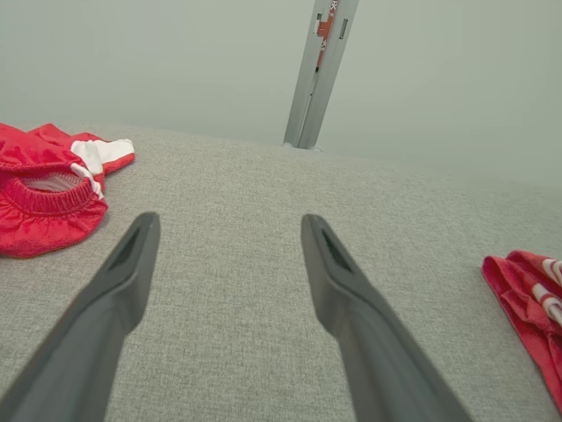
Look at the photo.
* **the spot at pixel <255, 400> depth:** 18.2 centimetres
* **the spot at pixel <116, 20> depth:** 61.6 centimetres
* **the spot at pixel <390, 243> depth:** 31.2 centimetres
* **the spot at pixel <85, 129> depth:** 40.1 centimetres
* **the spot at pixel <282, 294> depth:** 23.9 centimetres
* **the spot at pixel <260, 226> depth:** 29.2 centimetres
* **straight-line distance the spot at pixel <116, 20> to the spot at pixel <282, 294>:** 63.9 centimetres
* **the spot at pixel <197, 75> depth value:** 69.5 centimetres
